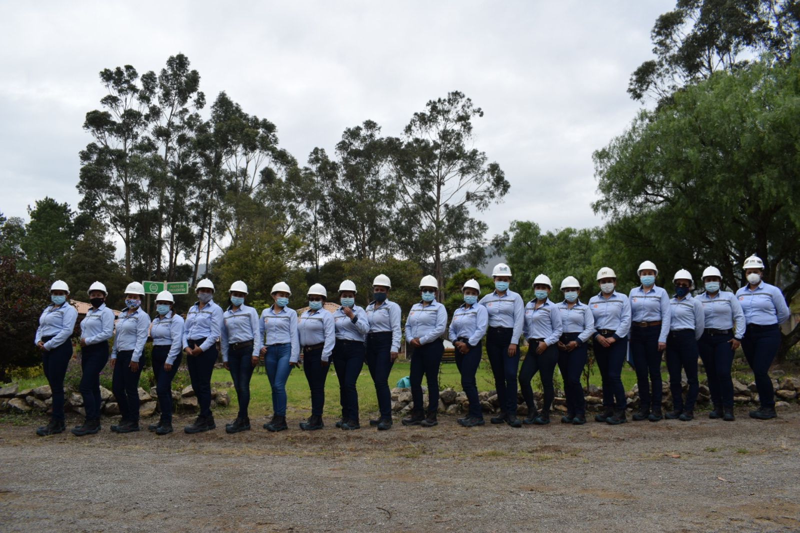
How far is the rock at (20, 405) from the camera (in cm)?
968.8
